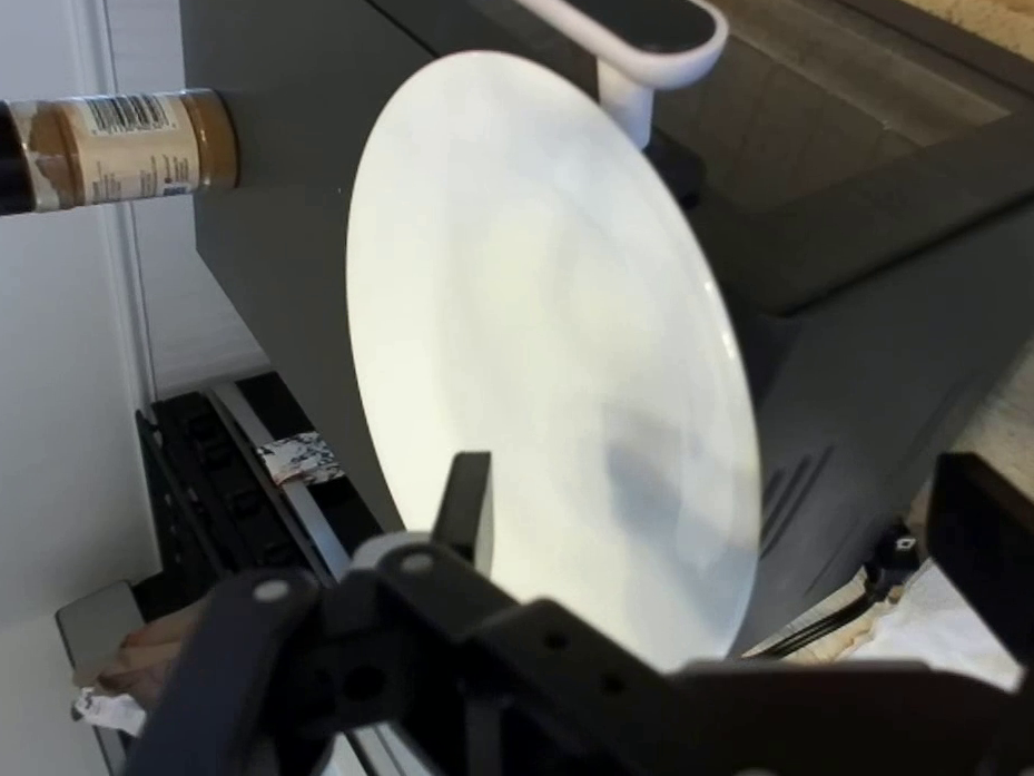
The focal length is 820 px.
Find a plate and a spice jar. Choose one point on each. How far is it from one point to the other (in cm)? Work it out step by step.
Plate: at (542, 285), depth ≈ 18.6 cm
Spice jar: at (121, 146), depth ≈ 32.9 cm
Offset in the image plane ≈ 18.7 cm
Depth offset = 32.9 - 18.6 = 14.3 cm
Distance = sqrt(offset in the image plane^2 + depth offset^2) = sqrt(18.7^2 + 14.3^2) = 23.5 cm
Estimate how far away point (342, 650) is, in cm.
11.1
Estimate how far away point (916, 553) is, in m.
0.35
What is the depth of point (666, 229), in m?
0.14
